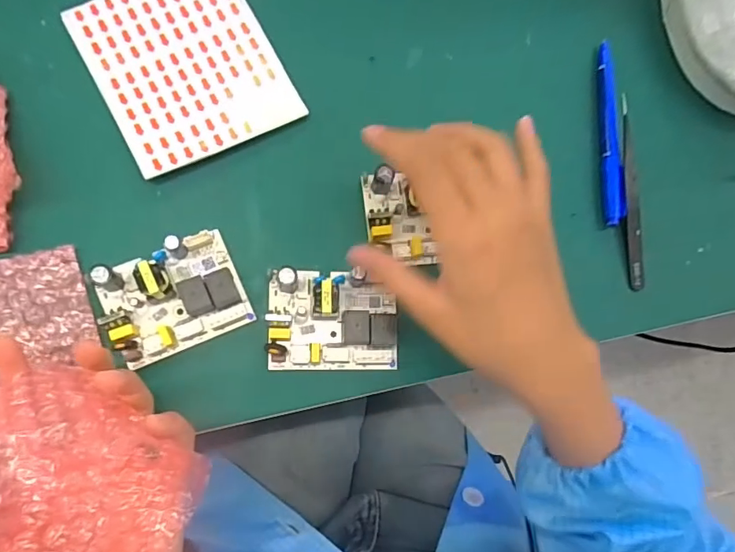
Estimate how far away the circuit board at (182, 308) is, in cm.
29.5
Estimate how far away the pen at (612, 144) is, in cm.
34.9
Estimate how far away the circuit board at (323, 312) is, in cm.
30.6
